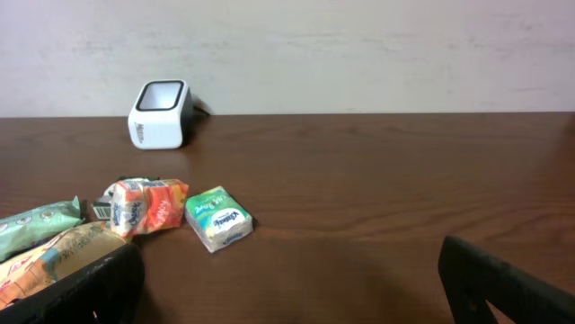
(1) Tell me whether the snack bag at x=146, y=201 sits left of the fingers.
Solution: Yes
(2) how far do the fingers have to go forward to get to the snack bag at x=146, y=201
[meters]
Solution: Something like 0.189 meters.
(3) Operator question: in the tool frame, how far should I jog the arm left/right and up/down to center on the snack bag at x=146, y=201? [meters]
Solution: Shift 0.147 meters to the left and 0.095 meters down.
